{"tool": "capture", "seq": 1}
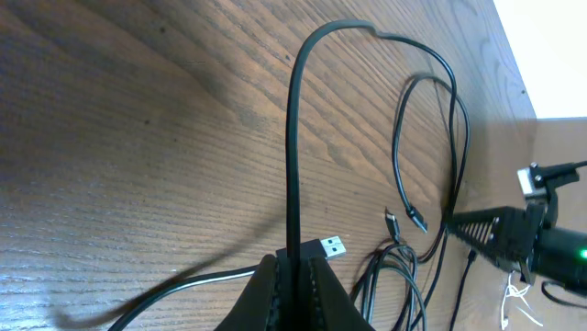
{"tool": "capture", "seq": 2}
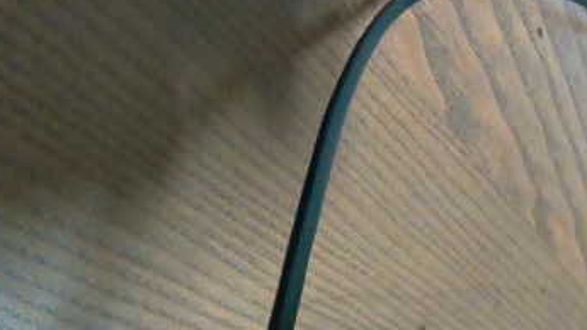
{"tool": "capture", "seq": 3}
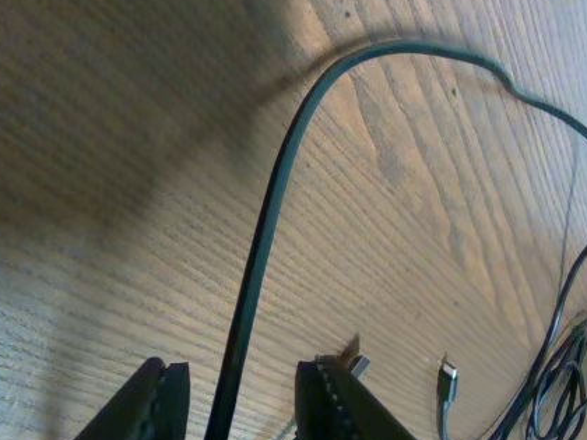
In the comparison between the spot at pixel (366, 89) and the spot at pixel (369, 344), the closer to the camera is the spot at pixel (366, 89).
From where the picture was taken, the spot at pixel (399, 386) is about 26 cm away.
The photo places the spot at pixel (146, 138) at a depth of 12 cm.
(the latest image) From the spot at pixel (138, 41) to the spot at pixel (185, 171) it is 4 cm.
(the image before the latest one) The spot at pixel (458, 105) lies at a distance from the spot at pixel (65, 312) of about 13 cm.
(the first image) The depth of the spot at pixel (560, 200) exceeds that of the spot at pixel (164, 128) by 64 cm.
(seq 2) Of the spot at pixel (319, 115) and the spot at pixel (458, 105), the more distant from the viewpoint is the spot at pixel (458, 105).
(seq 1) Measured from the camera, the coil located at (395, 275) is 32 cm away.
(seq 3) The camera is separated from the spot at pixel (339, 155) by 17 cm.
